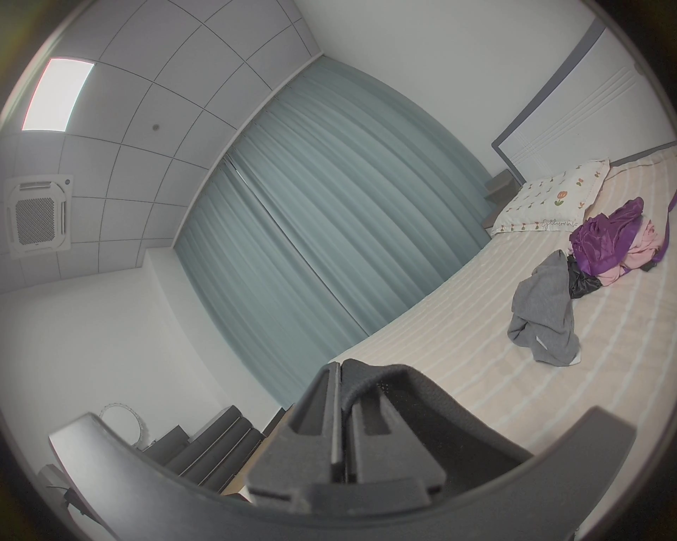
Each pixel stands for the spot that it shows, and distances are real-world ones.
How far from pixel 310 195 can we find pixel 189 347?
2.193 metres

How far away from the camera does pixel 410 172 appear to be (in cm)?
129.8

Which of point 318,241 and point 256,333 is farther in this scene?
point 256,333

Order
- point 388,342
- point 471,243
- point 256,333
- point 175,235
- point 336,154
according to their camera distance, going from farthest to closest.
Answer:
1. point 175,235
2. point 256,333
3. point 336,154
4. point 471,243
5. point 388,342

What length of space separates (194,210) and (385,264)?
98.54 inches

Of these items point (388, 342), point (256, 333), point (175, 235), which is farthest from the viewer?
point (175, 235)

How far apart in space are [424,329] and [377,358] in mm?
272

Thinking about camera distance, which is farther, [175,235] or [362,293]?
[175,235]

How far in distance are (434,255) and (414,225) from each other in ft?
0.916

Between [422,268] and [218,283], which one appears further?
[218,283]

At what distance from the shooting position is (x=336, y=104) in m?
1.361

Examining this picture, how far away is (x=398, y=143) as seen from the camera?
1.291 metres

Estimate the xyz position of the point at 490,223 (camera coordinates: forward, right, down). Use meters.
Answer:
(1.104, 1.150, -0.359)

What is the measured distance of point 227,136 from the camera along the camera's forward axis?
5.251 feet

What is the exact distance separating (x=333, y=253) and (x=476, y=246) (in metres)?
1.185

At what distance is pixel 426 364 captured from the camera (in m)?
0.548

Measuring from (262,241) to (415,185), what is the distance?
1.479 meters

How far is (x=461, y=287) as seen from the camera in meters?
0.822

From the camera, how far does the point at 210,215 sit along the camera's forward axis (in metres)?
1.913

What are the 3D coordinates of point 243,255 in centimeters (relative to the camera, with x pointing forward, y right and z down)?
(181.9, -101.0, -16.3)

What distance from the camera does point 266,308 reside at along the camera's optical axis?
5.974ft

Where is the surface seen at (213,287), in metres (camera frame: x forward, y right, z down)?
(2.026, -1.573, 0.212)

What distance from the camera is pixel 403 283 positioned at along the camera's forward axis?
1.419 m
